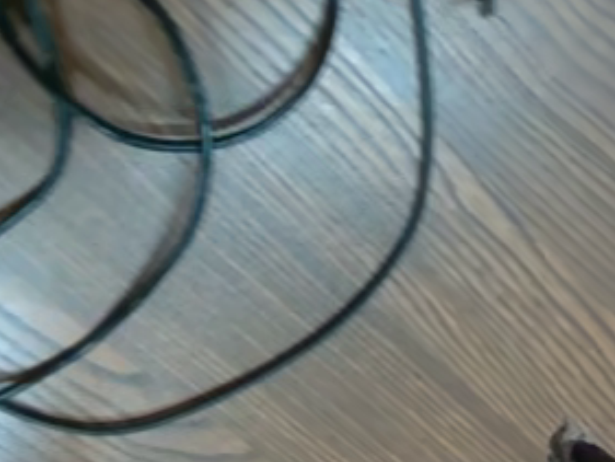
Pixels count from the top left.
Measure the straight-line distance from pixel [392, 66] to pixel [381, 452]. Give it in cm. 19 centimeters
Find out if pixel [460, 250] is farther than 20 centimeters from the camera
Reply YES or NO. YES
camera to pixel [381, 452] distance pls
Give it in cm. 35 centimeters
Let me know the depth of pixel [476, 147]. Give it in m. 0.31 meters
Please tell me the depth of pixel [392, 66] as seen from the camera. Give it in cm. 29 centimeters
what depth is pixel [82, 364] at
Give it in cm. 31 centimeters
